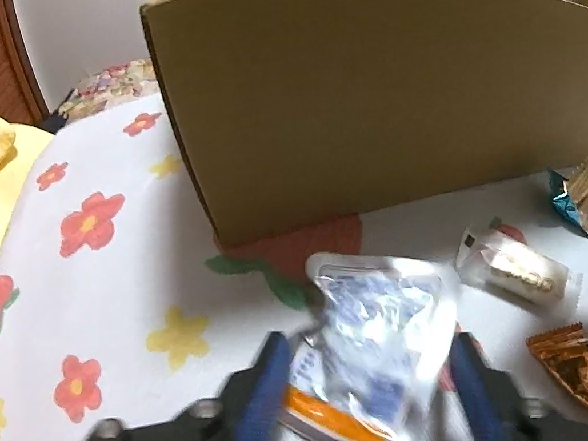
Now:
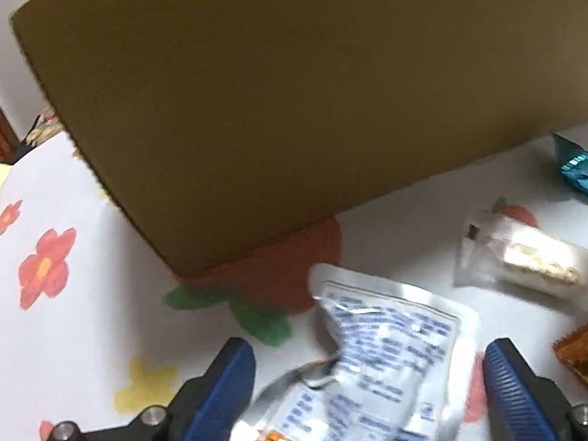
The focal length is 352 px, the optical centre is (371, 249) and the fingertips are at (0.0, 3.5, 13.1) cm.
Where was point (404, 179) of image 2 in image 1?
[419, 192]
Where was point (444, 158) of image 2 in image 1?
[454, 180]
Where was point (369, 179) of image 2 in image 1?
[391, 188]
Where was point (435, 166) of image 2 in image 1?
[446, 185]
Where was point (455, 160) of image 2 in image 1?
[463, 182]
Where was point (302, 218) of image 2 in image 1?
[332, 212]
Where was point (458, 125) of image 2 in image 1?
[468, 153]
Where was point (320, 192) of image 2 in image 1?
[349, 193]
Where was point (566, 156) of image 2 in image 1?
[558, 190]
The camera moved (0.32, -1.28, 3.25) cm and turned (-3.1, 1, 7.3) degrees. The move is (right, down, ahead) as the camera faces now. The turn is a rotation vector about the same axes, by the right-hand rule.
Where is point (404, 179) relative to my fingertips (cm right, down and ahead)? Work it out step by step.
Same point in image 1: (419, 192)
Lens distortion: small
Corrected for the turn = (419, 192) rotated by (3.1, -1, -7.3) degrees = (404, 167)
Parallax in y = 167 - 179 = -12 px
Pixels from centre = 167 - 249 = -82 px
Depth = (focal length · move down - pixels from centre · move ahead) / parallax = (352 · (-1.28) - (-82) · 3.25) / (-12) = (-450.56 - (-266.5)) / (-12) = -184.06 / (-12) = 15.3 cm
Right of the camera = (x - centre x) · depth / focal length = (404 - 371) · 15.3 / 352 = 1.4 cm
Down from the camera = (y - centre y) · depth / focal length = (179 - 249) · 15.3 / 352 = -3.0 cm
From the fingertips = (right, down, depth) - fingertips = (1.4, -3.0, 15.3) - (0.0, 3.5, 13.1) = (1.4, -6.5, 2.2) cm
Would closing now pinch that exact spot? no
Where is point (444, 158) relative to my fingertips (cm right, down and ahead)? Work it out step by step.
Same point in image 1: (454, 180)
Lens distortion: small
Corrected for the turn = (454, 180) rotated by (3.1, -1, -7.3) degrees = (438, 151)
Parallax in y = 151 - 158 = -7 px, too small to triangulate
Estimated depth ≈ 16.0 cm
Right of the camera ≈ 3.4 cm
Down from the camera ≈ -4.3 cm
From the fingertips = (right, down, depth) - fingertips = (3.4, -4.3, 16.0) - (0.0, 3.5, 13.1) = (3.4, -7.8, 2.9) cm
Would closing now pinch that exact spot? no
